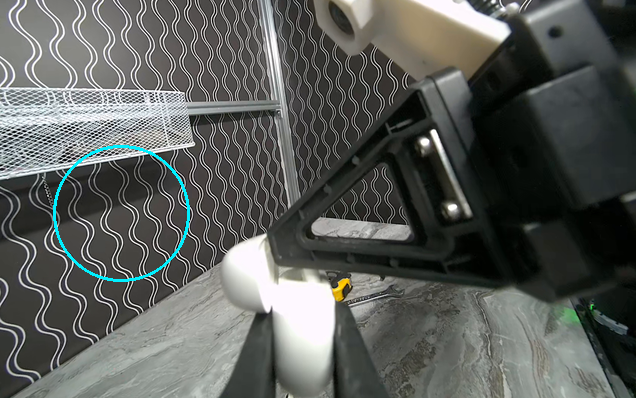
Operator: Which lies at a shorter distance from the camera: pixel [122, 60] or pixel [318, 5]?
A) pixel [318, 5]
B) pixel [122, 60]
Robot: A
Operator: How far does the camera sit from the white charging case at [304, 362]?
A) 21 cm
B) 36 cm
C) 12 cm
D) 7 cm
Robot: D
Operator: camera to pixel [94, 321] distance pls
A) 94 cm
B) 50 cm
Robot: B
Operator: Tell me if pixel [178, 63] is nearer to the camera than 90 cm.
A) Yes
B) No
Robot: A
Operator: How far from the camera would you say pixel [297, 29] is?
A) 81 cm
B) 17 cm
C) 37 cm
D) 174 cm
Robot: A
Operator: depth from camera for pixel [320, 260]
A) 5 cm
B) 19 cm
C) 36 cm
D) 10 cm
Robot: D
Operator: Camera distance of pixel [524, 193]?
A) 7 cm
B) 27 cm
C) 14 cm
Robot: A
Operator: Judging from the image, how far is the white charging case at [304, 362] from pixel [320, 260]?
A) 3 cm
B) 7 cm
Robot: A
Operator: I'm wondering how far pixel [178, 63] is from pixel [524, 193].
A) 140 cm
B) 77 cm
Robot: B
